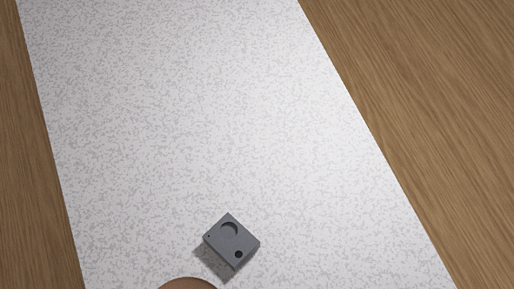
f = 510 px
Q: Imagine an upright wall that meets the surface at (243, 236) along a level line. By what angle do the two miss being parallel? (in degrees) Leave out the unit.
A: 89
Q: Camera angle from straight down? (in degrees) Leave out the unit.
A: 29
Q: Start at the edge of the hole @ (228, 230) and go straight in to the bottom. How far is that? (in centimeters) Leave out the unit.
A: 1.0
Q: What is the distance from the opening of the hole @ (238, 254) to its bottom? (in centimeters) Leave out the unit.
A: 1.8
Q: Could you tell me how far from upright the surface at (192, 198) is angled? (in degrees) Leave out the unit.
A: 90
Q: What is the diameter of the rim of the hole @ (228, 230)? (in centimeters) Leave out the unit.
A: 4.3
